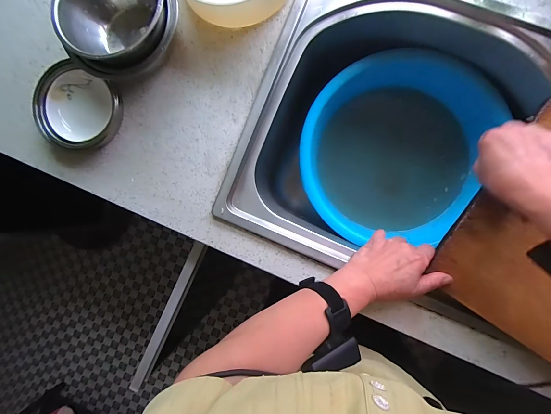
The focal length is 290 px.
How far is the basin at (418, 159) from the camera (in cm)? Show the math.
Opposite edges: (305, 119), (512, 118)
Physical size ≈ 37.5 cm
Size in pixels = sqrt((512 - 305)^2 + (119 - 118)^2) = 207 px
Depth = focal length * physical size / size in pixels = 290 * 37.5 / 207 = 52.5 cm
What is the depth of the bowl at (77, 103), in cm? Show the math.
Opposite edges: (32, 103), (122, 103)
Physical size ≈ 14.0 cm
Size in pixels = 122 - 32 = 90 px
Depth = focal length * physical size / size in pixels = 290 * 14.0 / 90 = 45.1 cm
